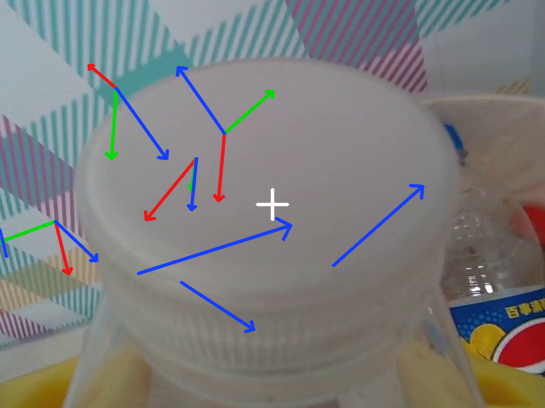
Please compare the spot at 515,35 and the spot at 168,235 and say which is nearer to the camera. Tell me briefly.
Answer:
The spot at 168,235 is closest.
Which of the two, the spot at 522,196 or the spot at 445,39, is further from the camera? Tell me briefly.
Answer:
The spot at 445,39, I'd say.
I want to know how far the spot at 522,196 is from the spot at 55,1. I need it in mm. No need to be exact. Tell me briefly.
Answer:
Close to 337 millimetres.
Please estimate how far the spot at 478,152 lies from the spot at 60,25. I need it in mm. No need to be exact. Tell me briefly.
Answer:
Straight line: 300 millimetres.
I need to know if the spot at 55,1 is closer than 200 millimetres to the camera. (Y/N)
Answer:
N
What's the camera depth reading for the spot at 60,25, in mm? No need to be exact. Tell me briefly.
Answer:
Depth: 286 millimetres.
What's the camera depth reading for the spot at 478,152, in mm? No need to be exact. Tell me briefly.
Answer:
234 millimetres or so.
